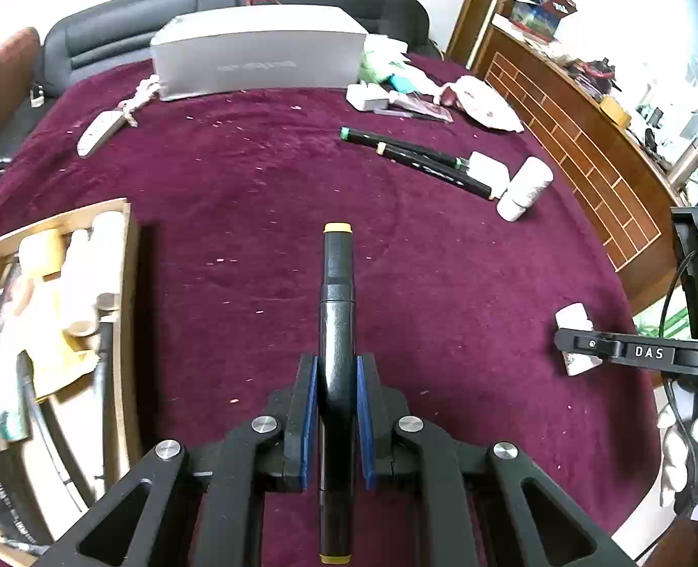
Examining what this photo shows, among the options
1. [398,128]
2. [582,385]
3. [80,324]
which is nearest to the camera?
[80,324]

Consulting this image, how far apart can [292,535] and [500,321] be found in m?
0.24

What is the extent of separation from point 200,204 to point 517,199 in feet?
1.06

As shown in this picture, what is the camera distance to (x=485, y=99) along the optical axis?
1.358 ft

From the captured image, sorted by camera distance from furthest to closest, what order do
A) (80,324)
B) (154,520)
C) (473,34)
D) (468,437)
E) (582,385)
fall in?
1. (473,34)
2. (582,385)
3. (468,437)
4. (80,324)
5. (154,520)

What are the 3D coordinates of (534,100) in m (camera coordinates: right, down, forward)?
(0.686, -0.663, 0.848)

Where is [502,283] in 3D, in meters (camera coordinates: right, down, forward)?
(0.151, 0.000, 0.281)

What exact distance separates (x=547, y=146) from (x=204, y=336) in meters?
1.15

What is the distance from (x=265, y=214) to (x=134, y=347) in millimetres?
158

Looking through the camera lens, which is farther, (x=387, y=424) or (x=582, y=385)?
(x=582, y=385)

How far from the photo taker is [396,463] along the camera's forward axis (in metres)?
0.07

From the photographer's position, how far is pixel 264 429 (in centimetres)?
7.4

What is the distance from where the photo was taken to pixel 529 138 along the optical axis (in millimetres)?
446

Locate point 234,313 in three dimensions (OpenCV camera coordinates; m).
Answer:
(-0.084, 0.022, 0.219)

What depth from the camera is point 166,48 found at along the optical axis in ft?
0.86

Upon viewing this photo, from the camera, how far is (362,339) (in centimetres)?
22.9

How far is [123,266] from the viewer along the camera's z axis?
0.607 feet

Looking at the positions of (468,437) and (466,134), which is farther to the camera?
(466,134)

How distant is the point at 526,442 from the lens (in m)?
0.21

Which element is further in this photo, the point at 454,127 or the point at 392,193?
the point at 454,127

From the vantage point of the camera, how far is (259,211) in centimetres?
26.8

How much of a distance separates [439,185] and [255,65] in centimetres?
28.7

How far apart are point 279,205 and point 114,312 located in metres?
0.17
